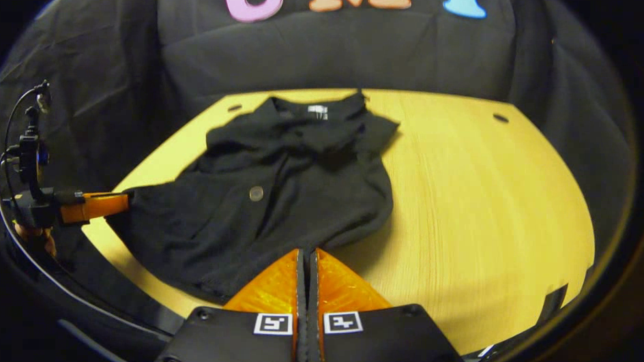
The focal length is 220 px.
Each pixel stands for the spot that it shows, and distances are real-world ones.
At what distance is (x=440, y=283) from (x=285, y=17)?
920 mm

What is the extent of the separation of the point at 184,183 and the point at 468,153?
0.532 meters

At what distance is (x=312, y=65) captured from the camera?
72.7cm

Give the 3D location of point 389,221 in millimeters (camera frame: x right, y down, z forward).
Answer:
(87, 57, 273)

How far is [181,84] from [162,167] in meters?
0.726

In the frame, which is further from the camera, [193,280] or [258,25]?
[258,25]

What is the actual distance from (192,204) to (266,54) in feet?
2.379

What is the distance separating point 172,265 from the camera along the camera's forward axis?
21.4 cm

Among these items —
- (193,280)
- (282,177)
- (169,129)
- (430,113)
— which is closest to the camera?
(193,280)

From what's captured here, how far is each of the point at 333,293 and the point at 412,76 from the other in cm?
80.9

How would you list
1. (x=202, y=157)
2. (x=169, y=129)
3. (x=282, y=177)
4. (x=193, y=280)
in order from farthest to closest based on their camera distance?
(x=169, y=129)
(x=202, y=157)
(x=282, y=177)
(x=193, y=280)

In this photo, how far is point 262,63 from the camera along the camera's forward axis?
2.450 feet

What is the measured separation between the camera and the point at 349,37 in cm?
62.0

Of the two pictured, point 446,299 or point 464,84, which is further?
point 464,84

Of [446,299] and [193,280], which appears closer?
[446,299]

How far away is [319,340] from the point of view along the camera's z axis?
6.0 centimetres

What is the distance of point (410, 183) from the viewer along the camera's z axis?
323mm

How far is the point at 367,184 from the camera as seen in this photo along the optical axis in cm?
32.0

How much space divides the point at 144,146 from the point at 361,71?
1.012m

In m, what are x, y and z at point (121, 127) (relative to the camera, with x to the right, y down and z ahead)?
(-0.850, -0.266, 0.643)

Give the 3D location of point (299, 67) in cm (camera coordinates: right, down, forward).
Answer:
(-7.3, -48.0, 74.0)

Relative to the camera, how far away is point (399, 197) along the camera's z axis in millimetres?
303

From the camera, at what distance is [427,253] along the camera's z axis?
22.6 cm
